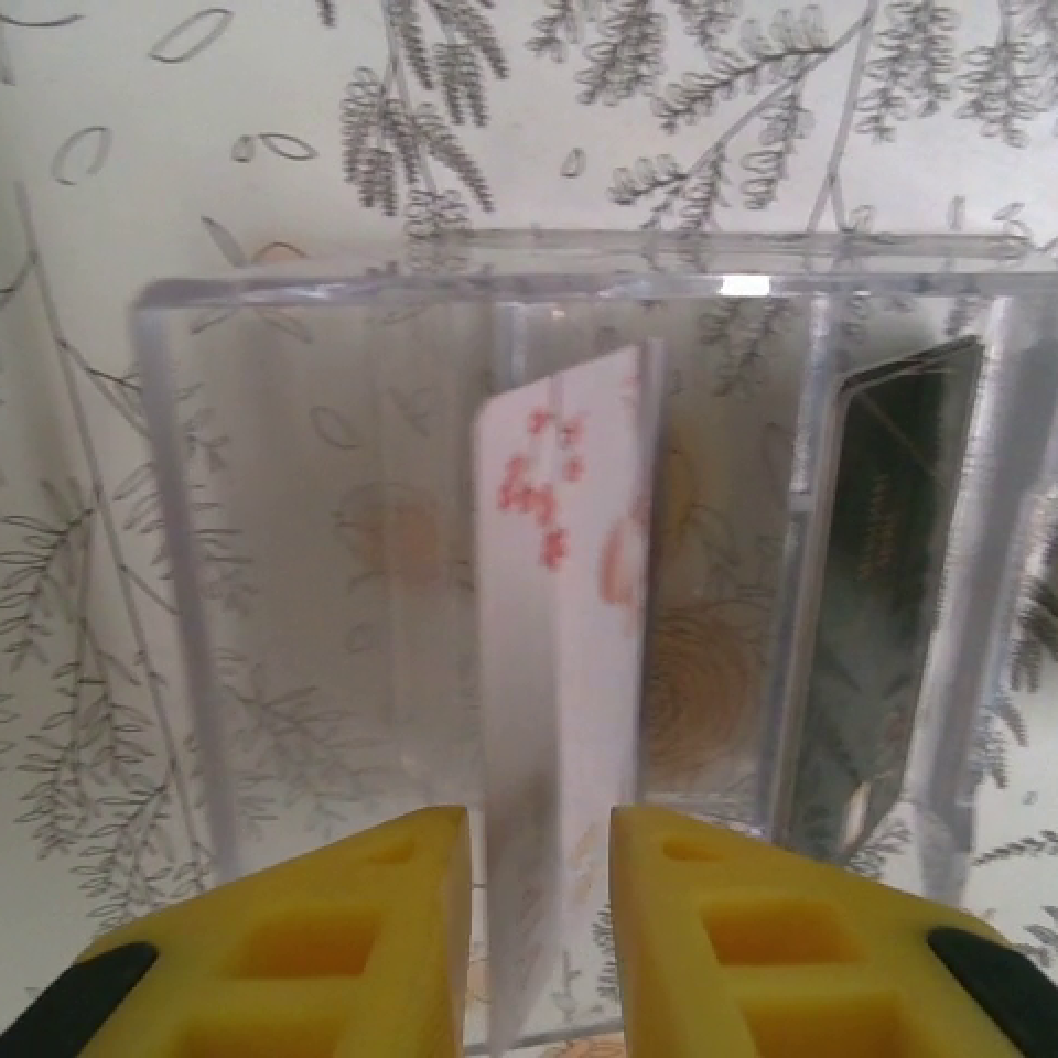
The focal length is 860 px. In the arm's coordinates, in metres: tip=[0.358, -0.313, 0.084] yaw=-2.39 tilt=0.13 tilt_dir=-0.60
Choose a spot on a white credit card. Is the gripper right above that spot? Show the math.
White credit card: at (563, 552)
Where the gripper would land: (542, 810)
Gap right in the image ≈ 0.002 m
Gap up in the image ≈ 0.028 m
Image right, in the arm's axes = (cos(yaw), sin(yaw)) = (cos(-2.39), sin(-2.39)) = (-0.731, -0.683)
Image up, in the arm's axes = (-sin(yaw), cos(yaw)) = (0.683, -0.731)
Move = gap right × image right + gap up × image up = 0.002 × (-0.731, -0.683) + 0.028 × (0.683, -0.731) = (0.018, -0.022) m
Goal = tip + move = (0.358, -0.313) + (0.018, -0.022) = (0.376, -0.335) m
Distance to move = √(0.018² + (-0.022)²) = 0.028 m
Lined up (within 0.02 m)? 0.028 ≥ 0.02, so no
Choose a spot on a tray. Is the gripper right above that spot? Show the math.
Tray: at (287, 574)
Where the gripper would land: (542, 810)
Gap right in the image ≈ -0.048 m
Gap up in the image ≈ 0.006 m
Image right, in the arm's axes = (cos(yaw), sin(yaw)) = (cos(-2.39), sin(-2.39)) = (-0.731, -0.683)
Image up, in the arm's axes = (-sin(yaw), cos(yaw)) = (0.683, -0.731)
Move = gap right × image right + gap up × image up = -0.048 × (-0.731, -0.683) + 0.006 × (0.683, -0.731) = (0.039, 0.028) m
Goal = tip + move = (0.358, -0.313) + (0.039, 0.028) = (0.397, -0.285) m
Distance to move = √(0.039² + 0.028²) = 0.048 m
Lined up (within 0.02 m)? 0.048 ≥ 0.02, so no
